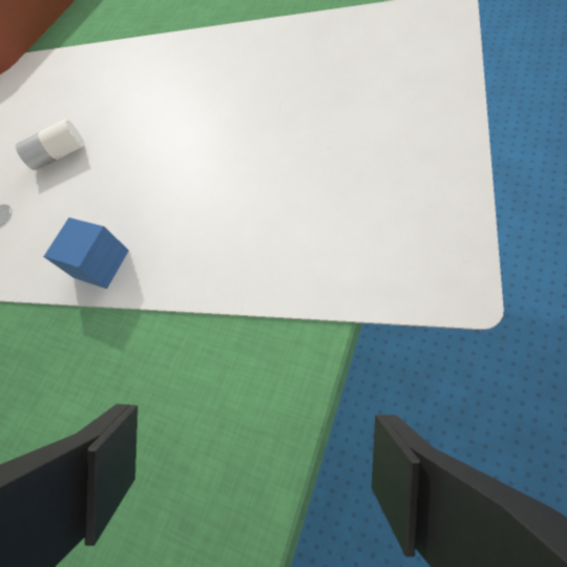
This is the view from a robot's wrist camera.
offset fingertips→the surface at (x=76, y=329), gripper frame, all three axes
Answer in m. Digits only. Positive means right and down and forward.
Answer: [-0.132, -0.012, 0.176]
How much should the hand move in the plane normal to the approach direction to point right at the surface at (x=368, y=244), in m? Digits only. Count right and down as positive.
Answer: [0.071, -0.071]
At what distance from the camera does the block near (x=87, y=252) appear, in m? Digits only.
Answer: 0.286
Looking at the image, how far left or right of the fingertips is the battery, in m? Digits only. Count right as positive.
Answer: -0.184
Do you know how far the fingertips are from the surface at (x=180, y=415), in m? Digits only.
Answer: 0.140
tcp to the battery along the approach axis, how far
Answer in m. Digits only.
Answer: 0.247
